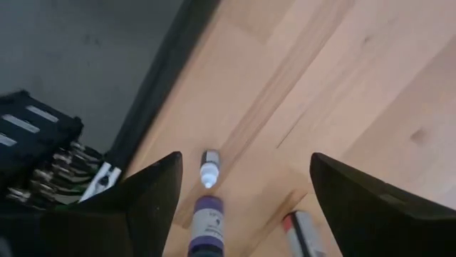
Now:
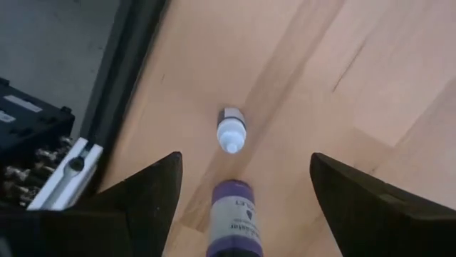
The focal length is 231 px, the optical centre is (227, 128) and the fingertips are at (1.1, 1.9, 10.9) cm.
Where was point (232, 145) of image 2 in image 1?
[208, 183]
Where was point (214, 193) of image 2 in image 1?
[195, 205]
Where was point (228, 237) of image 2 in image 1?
[202, 237]
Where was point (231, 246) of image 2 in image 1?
[204, 243]
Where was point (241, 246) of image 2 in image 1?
[211, 243]
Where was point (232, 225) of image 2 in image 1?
[206, 229]
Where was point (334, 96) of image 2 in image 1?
[278, 151]
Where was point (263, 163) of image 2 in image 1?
[231, 186]
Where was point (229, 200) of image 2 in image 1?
[205, 212]
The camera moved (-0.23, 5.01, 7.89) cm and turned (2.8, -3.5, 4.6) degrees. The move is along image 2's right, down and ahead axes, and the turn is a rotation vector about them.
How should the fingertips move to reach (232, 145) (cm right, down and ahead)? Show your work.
Match in image 1: (208, 183)
Lens distortion: small
With the camera's turn undone = (208, 183) rotated by (-2.8, 3.5, -4.6) degrees = (227, 196)
Shift in y = 196 - 145 = 51 px
Pixels from centre = 196 - 128 = 68 px
Depth = (focal length * move down - pixels from centre * move ahead) / shift = (231 * 5.01 - 68 * 7.89) / 51 = (1157.31 - 536.52) / 51 = 620.79 / 51 = 12.2 cm
Right of the camera = (x - centre x) * depth / focal length = (232 - 227) * 12.2 / 231 = 0.3 cm
Down from the camera = (y - centre y) * depth / focal length = (145 - 128) * 12.2 / 231 = 0.9 cm
From the fingertips = (right, down, depth) - fingertips = (0.3, 0.9, 12.2) - (1.1, 1.9, 10.9) = (-0.8, -1.0, 1.3) cm
Is that point where the fingertips would close? no
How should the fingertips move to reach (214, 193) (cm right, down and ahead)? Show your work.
Match in image 1: (195, 205)
Lens distortion: small
With the camera's turn undone = (195, 205) rotated by (-2.8, 3.5, -4.6) degrees = (216, 219)
Shift in y = 219 - 193 = 26 px
Pixels from centre = 219 - 128 = 91 px
Depth = (focal length * move down - pixels from centre * move ahead) / shift = (231 * 5.01 - 91 * 7.89) / 26 = (1157.31 - 717.99) / 26 = 439.32 / 26 = 16.9 cm
Right of the camera = (x - centre x) * depth / focal length = (214 - 227) * 16.9 / 231 = -1.0 cm
Down from the camera = (y - centre y) * depth / focal length = (193 - 128) * 16.9 / 231 = 4.8 cm
From the fingertips = (right, down, depth) - fingertips = (-1.0, 4.8, 16.9) - (1.1, 1.9, 10.9) = (-2.1, 2.9, 6.0) cm
Is that point where the fingertips would close? no
